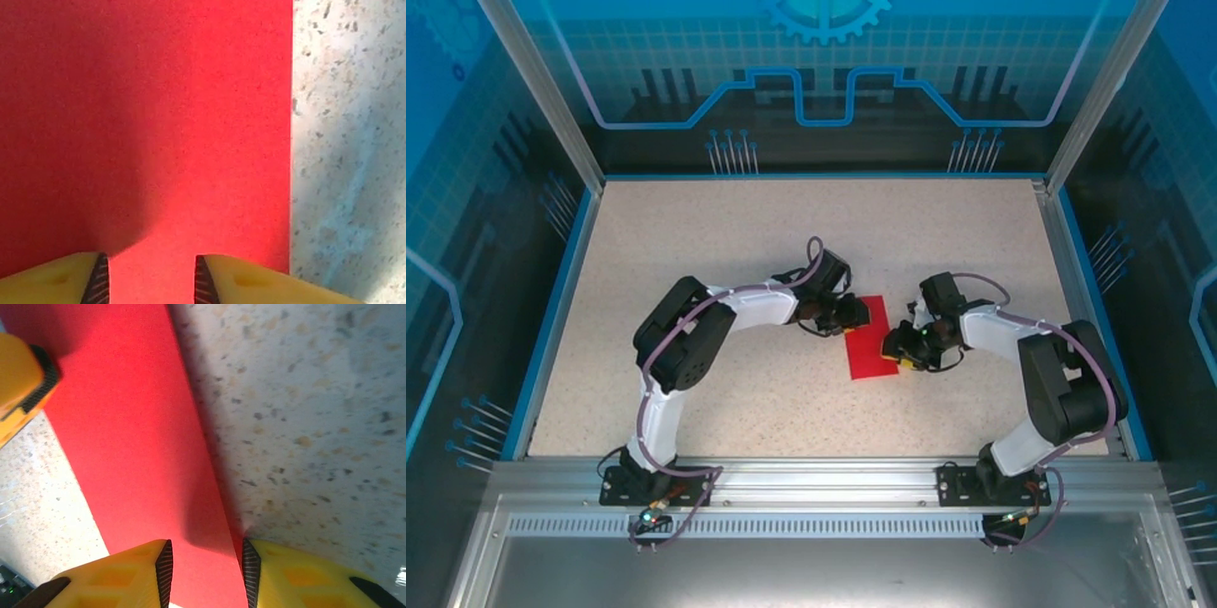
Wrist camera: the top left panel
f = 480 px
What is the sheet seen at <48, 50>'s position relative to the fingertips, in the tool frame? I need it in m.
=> 0.017 to the left; 0.045 up; 0.005 forward
